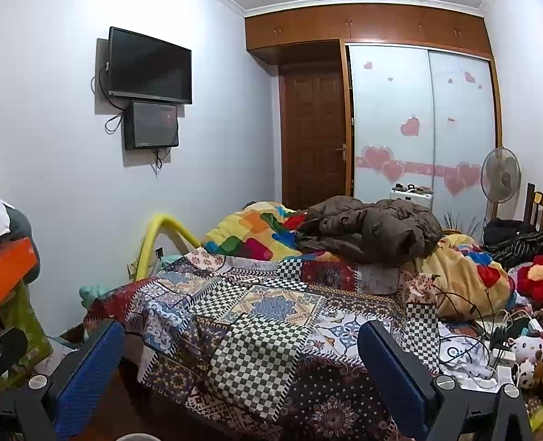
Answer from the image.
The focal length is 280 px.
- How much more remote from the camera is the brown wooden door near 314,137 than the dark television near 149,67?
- about 1.80 metres
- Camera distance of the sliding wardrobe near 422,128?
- about 2.16 metres
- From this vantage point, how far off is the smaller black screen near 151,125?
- about 1.47 metres
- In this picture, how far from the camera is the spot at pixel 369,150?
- about 2.40 metres
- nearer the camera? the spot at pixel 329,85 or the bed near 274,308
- the bed near 274,308
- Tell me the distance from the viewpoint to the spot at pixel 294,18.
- about 2.28 metres
